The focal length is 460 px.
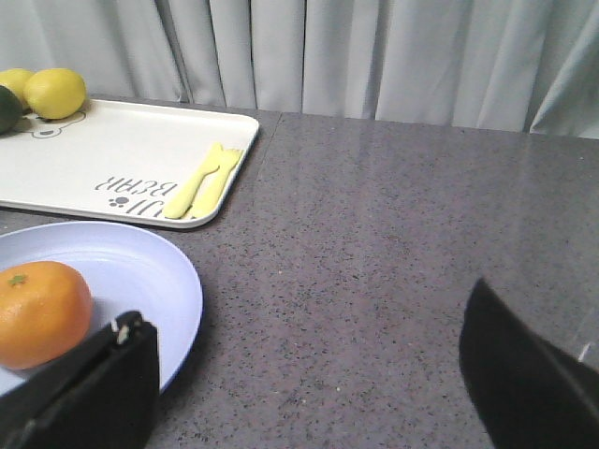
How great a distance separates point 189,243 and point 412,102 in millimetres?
407

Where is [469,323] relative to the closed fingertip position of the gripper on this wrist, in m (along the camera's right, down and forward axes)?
(0.038, -0.006, -0.007)

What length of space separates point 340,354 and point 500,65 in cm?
48.3

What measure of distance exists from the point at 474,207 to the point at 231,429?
13.93 inches

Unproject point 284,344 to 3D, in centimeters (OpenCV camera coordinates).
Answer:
(-0.9, 9.8, 34.7)

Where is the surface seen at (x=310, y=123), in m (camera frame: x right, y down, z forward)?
(0.020, -0.132, 0.676)

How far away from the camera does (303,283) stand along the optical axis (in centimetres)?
40.1

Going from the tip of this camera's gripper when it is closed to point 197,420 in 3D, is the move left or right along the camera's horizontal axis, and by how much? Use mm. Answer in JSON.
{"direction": "left", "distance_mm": 66}

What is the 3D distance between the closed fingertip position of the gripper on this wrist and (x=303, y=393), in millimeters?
217

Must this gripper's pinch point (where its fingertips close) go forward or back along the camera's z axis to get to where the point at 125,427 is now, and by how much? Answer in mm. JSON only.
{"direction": "back", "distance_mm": 17}

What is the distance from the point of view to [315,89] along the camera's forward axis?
26.75 inches

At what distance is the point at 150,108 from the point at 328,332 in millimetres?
457

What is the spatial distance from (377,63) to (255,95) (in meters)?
0.190

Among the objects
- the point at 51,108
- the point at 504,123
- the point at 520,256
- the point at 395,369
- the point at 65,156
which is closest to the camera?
the point at 395,369

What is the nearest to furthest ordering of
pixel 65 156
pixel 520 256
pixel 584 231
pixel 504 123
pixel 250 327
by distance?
pixel 250 327
pixel 520 256
pixel 584 231
pixel 65 156
pixel 504 123

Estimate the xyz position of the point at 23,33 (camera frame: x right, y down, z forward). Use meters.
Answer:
(-0.414, -0.274, 0.705)

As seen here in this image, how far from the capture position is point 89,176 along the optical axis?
52.5 cm

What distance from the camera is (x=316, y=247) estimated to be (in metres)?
0.442

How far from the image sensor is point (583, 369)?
0.265ft

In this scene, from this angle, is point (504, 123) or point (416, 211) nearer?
point (416, 211)

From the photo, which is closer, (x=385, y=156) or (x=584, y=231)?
(x=584, y=231)

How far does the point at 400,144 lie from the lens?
24.85 inches

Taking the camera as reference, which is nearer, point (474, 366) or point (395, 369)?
point (474, 366)

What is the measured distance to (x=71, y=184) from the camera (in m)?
0.509

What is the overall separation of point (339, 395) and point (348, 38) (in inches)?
19.27

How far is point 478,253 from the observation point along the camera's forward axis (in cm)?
44.4

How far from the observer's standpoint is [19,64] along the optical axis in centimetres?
73.8
